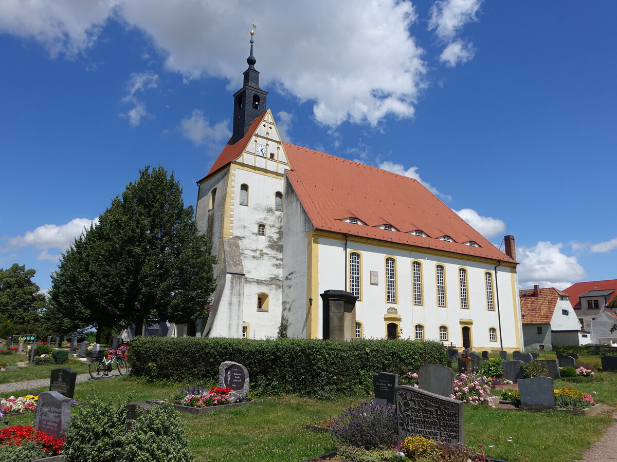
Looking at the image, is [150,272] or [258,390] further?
[150,272]

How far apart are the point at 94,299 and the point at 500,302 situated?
28.9 m

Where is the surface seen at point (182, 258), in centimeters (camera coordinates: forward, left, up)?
(2380, 678, -148)

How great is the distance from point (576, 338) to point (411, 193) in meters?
22.9

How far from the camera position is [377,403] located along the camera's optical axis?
8141 mm

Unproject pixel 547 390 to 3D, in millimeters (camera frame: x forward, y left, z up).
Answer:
(11281, -6092, -4077)

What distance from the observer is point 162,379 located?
16.3 m

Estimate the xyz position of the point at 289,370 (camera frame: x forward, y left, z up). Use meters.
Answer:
(13.41, 0.58, -4.22)

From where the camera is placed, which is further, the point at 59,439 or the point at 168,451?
the point at 59,439

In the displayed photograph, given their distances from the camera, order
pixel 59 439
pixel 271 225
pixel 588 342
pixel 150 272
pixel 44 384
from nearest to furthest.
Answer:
1. pixel 59 439
2. pixel 44 384
3. pixel 150 272
4. pixel 271 225
5. pixel 588 342

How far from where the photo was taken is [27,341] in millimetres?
36469

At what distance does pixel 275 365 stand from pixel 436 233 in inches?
919

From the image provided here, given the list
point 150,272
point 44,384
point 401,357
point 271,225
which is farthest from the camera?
point 271,225

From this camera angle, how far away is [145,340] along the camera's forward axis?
17578 mm

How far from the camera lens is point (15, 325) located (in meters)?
44.8

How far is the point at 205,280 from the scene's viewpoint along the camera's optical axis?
80.9 ft

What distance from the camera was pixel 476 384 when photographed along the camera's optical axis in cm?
1288

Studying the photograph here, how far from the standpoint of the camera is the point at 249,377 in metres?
13.4

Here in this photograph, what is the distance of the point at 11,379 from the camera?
18453mm

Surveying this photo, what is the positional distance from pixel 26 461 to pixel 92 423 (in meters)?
1.42

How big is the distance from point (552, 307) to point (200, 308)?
37.2 metres

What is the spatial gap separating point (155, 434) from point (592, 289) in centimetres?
7797

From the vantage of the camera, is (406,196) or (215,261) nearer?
(215,261)
